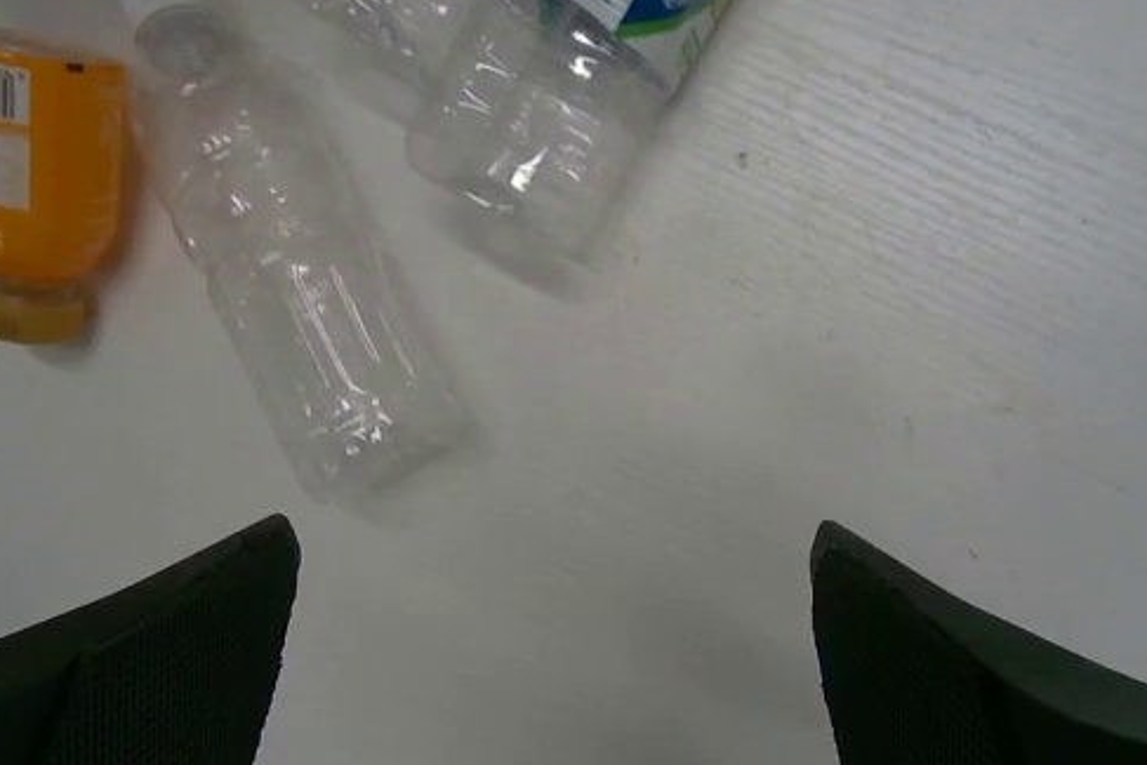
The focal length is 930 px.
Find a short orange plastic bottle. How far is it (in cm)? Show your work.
Pixel: (31, 114)
Edges: (32, 38), (32, 342)
Size in pixels = 342 - 38 = 304 px
Actual size: about 11.7 cm
Distance = focal length * actual size / size in pixels = 930 * 11.7 / 304 = 35.8 cm
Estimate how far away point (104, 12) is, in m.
0.39
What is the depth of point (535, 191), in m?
0.35
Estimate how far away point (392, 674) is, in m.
0.38
